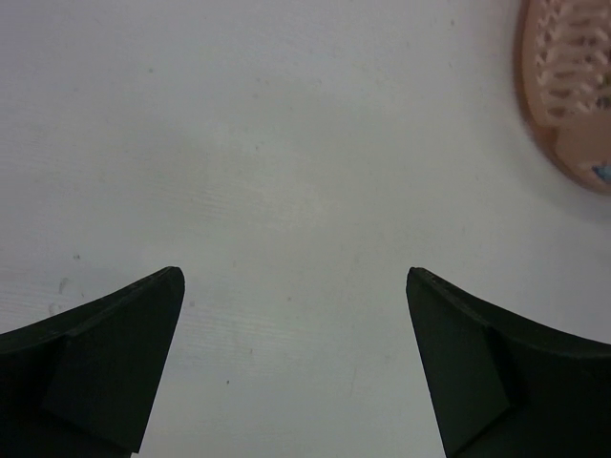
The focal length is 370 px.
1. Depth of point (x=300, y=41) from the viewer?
~33.9 cm
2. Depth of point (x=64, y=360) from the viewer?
~7.9 cm
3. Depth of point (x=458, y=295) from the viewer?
~10.8 cm
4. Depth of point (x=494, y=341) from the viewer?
~8.0 cm
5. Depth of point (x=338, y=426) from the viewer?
~36.8 cm
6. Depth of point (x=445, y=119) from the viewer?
~41.3 cm
